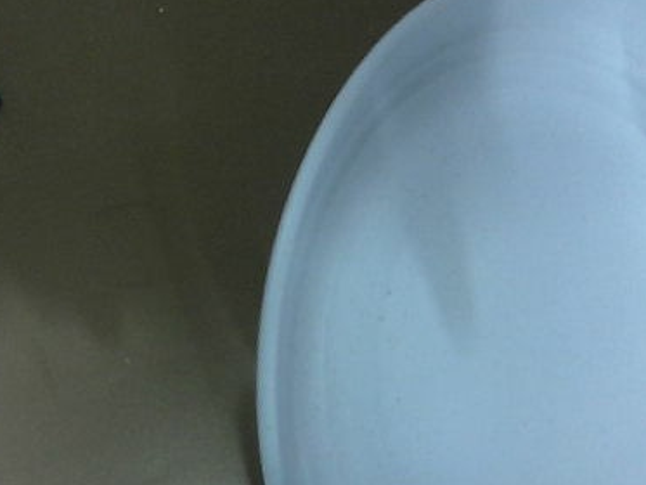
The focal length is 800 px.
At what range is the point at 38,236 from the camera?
215mm

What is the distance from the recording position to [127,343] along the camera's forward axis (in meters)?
0.226

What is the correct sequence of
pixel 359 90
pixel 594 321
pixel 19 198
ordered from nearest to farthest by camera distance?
pixel 359 90 < pixel 19 198 < pixel 594 321

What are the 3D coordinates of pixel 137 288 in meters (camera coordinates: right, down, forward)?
(-0.052, 0.013, 0.224)

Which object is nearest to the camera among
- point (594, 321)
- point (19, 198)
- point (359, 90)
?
point (359, 90)

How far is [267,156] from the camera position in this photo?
0.741 feet

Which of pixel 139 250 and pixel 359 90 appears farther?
pixel 139 250

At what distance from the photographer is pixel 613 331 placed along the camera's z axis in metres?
0.243

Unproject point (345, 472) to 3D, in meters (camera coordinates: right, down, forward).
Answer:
(0.006, 0.058, 0.204)

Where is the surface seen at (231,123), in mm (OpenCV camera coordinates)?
(-26, -33, 222)

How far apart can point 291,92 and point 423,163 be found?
0.140 feet

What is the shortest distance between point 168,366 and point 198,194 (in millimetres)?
51

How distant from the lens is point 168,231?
8.78 inches

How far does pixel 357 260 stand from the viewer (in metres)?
0.206

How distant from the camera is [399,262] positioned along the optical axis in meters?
0.214

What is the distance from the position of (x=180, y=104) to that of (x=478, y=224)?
0.088 metres

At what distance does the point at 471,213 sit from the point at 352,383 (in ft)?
0.186

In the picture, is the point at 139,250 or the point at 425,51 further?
the point at 139,250

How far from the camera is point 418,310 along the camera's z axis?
218 mm

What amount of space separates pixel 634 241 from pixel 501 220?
4.6 centimetres

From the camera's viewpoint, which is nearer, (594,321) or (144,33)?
(144,33)

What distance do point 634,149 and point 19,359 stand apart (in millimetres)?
185

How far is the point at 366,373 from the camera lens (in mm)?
210
